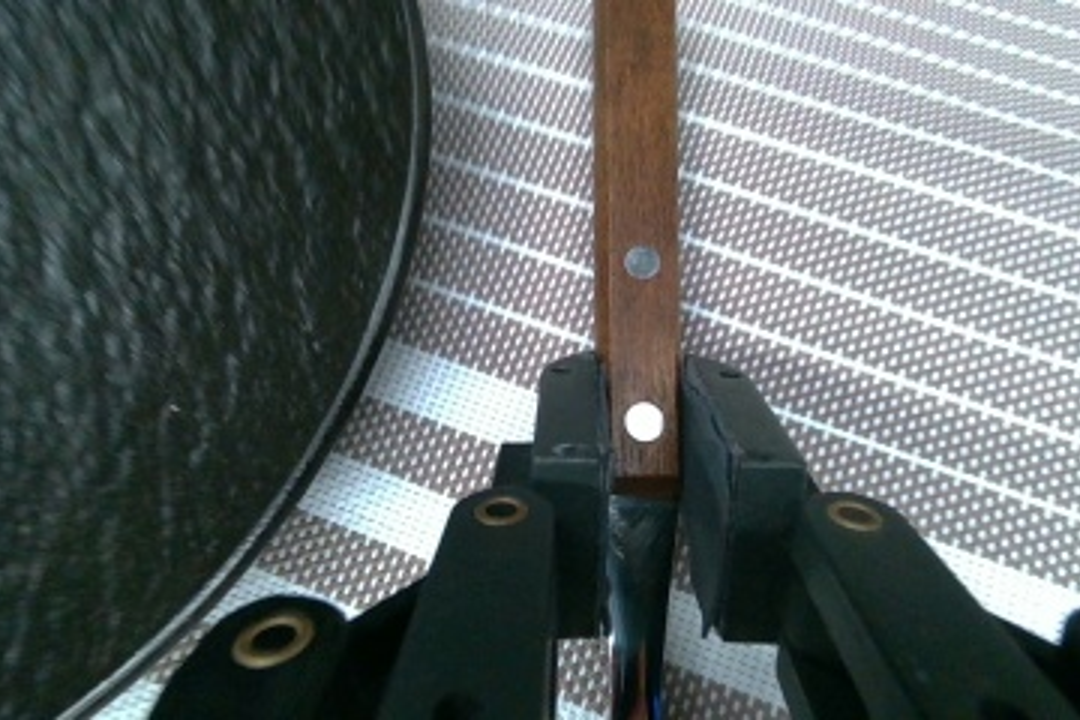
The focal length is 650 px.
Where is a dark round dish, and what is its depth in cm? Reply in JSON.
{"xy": [184, 139], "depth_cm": 12.6}
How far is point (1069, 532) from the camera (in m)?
0.11
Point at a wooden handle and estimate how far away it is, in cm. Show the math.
Location: (634, 343)
Edge pixels: (598, 249), (676, 248)
Apparent span = sqrt((676 - 598)^2 + (249 - 248)^2) = 78 px
Real span ≈ 1.1 cm
Distance = focal length * real span / apparent span = 650 * 1.1 / 78 = 9.2 cm
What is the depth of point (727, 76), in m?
0.14
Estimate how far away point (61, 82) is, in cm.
13.2
